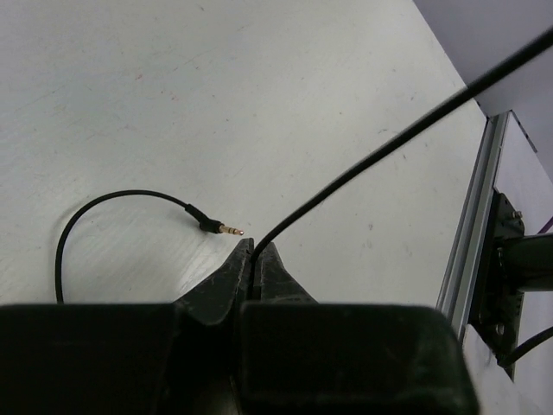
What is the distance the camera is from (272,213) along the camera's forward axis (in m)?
0.226

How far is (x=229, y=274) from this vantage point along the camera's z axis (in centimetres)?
10.2

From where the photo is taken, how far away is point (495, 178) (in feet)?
1.487

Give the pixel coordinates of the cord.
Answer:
(371, 159)

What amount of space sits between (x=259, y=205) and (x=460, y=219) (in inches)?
10.68

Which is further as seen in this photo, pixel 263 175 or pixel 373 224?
pixel 373 224

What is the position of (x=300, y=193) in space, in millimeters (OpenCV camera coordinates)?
(22, -13, 244)

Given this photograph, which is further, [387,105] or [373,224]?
[387,105]

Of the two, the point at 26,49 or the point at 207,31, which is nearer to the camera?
the point at 26,49

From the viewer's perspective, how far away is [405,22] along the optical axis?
1.348 ft

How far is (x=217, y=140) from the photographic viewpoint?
0.702 feet

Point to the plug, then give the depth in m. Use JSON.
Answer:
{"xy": [226, 230], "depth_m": 0.196}

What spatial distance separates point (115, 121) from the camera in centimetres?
17.9

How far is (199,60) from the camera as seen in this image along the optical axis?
22.0 cm

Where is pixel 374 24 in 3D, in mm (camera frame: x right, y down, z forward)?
(114, -202, 365)

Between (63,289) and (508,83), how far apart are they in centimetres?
62.7

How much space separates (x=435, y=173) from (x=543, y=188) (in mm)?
344

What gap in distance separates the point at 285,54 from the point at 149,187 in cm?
16.2

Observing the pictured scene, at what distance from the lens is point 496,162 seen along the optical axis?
1.542ft
